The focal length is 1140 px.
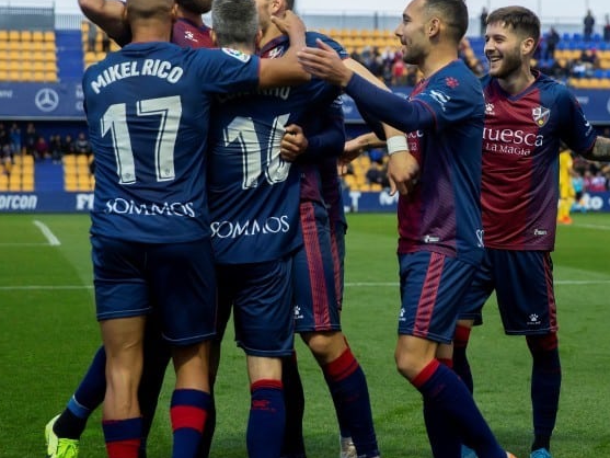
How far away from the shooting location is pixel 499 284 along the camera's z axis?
5.74 meters

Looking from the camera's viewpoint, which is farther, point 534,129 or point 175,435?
point 534,129

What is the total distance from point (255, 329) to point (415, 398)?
108 inches

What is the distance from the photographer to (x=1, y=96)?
40162 mm

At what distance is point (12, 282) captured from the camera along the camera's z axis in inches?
580

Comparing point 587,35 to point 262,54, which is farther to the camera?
point 587,35

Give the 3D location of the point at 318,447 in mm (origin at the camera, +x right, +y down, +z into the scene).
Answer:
(72, 1187, 6234)

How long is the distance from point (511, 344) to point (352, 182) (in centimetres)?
3158

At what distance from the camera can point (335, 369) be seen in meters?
5.14

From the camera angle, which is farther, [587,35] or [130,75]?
[587,35]

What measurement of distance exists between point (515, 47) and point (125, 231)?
7.47ft

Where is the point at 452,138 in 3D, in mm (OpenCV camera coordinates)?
(646, -395, 4963)

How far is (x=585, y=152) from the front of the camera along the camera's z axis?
598cm

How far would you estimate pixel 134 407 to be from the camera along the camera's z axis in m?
4.74

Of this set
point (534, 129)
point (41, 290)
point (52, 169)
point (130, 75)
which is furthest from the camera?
point (52, 169)

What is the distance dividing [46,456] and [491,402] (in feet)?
9.27

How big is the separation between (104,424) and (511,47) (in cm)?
270

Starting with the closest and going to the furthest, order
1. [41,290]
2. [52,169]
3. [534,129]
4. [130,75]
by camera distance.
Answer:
[130,75] → [534,129] → [41,290] → [52,169]

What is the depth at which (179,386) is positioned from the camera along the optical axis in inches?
192

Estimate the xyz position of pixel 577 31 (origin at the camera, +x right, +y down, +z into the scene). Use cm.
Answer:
(1147, -833, 4741)

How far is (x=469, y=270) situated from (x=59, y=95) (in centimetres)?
3676

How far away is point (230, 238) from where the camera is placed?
15.9ft

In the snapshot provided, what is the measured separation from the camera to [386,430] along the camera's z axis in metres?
6.51
